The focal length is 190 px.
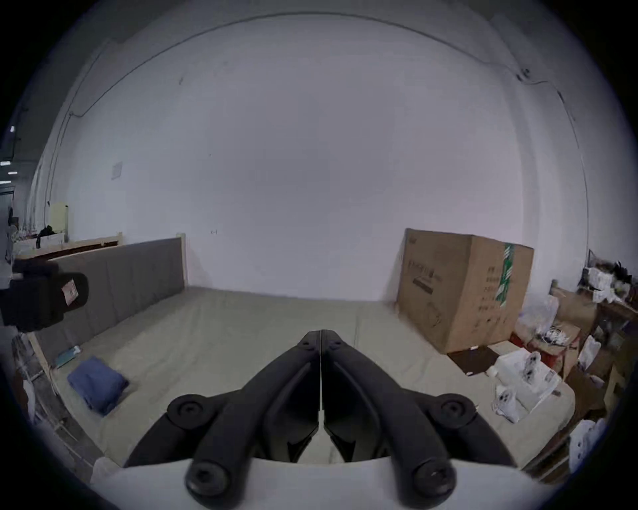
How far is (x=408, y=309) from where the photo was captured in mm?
998

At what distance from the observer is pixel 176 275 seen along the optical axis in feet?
3.400

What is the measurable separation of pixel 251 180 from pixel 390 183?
882 millimetres

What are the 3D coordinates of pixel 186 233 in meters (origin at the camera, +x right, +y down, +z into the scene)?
(-0.946, -0.158, 1.134)

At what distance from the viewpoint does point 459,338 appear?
0.598 metres

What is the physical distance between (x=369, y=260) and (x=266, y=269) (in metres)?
0.656

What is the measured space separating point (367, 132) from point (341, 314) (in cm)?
113.0

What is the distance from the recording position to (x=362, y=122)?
1018mm

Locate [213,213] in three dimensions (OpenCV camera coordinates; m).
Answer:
(-0.707, -0.276, 1.116)

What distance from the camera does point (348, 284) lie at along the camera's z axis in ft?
3.914

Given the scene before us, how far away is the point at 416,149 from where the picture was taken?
3.420 feet

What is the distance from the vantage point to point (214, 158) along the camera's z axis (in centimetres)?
105.6

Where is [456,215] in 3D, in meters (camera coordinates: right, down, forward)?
(0.992, -0.285, 1.116)

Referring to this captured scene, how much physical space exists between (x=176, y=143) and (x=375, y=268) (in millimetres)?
1768

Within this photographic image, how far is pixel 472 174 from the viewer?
1.054 meters

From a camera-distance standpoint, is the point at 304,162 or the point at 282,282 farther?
the point at 282,282

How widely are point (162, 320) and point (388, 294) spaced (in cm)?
133.6

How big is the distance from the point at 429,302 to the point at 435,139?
3.707 ft

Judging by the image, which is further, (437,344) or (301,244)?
(301,244)

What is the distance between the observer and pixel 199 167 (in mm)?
1062
